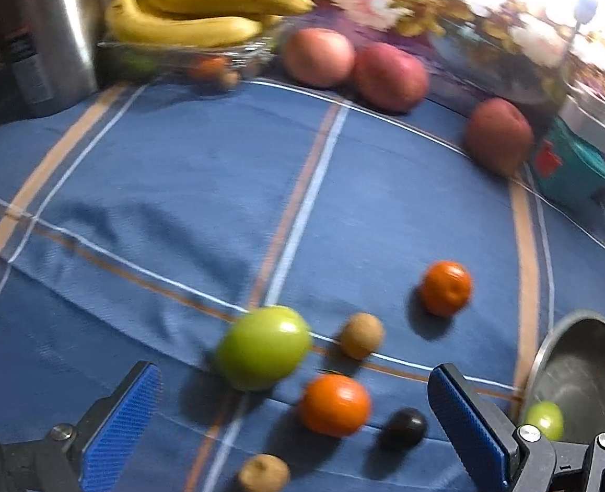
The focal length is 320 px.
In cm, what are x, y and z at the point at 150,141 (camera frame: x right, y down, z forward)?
(-12.8, -9.1, 24.2)

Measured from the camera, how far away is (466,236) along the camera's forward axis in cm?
24.4

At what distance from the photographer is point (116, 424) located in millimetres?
68

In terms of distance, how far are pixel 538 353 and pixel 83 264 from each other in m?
0.322

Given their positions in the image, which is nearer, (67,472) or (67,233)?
(67,472)

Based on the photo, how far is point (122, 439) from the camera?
0.070 metres

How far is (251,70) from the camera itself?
287 millimetres

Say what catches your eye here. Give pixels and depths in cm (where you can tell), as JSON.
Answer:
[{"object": "dark plum", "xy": [403, 428], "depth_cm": 14.8}, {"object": "brown kiwi", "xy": [265, 477], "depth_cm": 12.7}, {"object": "green apple", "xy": [264, 346], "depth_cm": 14.8}, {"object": "steel kettle", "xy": [47, 22]}]

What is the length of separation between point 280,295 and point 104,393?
126 millimetres

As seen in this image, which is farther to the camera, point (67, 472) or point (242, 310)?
point (242, 310)

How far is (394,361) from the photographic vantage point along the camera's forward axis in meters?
0.186

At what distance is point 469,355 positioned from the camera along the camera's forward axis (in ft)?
0.638

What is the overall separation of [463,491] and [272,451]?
0.134 metres

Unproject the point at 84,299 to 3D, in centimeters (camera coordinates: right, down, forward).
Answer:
(-14.0, 3.2, 17.1)

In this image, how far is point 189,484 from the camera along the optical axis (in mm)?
132

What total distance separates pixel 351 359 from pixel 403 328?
0.042 m

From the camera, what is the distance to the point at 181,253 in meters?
0.198

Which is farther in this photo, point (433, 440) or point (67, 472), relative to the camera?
point (433, 440)
